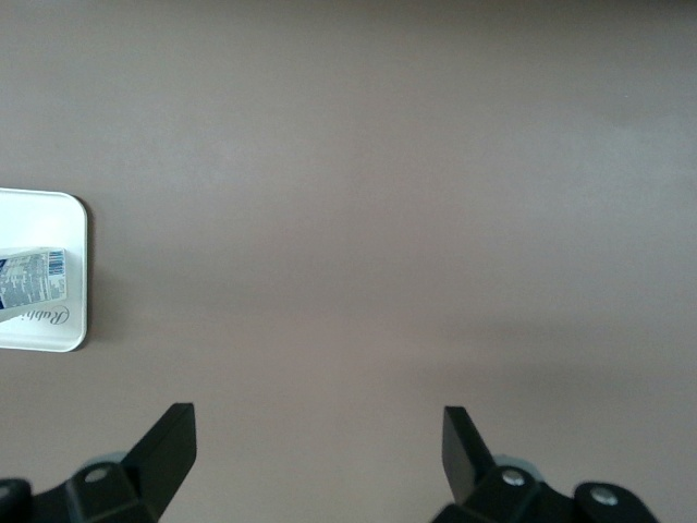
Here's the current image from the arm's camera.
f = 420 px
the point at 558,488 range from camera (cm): 60.2
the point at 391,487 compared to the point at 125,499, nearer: point at 125,499
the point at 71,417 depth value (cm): 60.1
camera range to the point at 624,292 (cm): 57.3
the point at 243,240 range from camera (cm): 57.2
